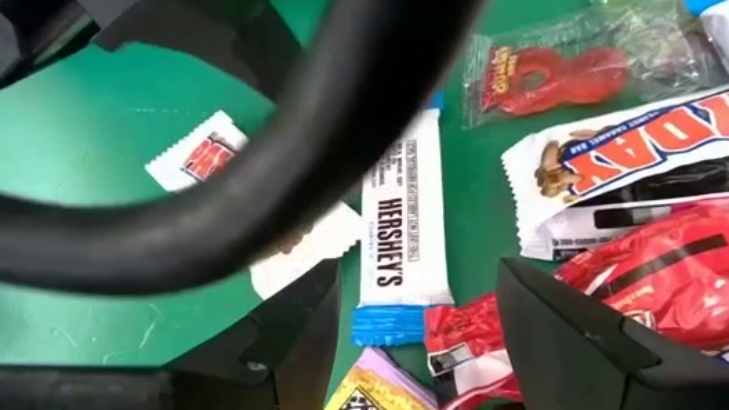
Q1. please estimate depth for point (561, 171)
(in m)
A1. around 0.126 m

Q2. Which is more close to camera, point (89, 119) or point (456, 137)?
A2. point (456, 137)

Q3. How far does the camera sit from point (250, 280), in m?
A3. around 0.172 m

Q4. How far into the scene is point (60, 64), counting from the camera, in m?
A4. around 0.300 m

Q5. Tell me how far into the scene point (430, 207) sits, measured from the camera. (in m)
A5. around 0.148 m

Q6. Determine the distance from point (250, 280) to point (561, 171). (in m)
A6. around 0.116 m

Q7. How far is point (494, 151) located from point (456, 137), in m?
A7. around 0.016 m

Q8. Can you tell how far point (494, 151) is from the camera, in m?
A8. around 0.157 m

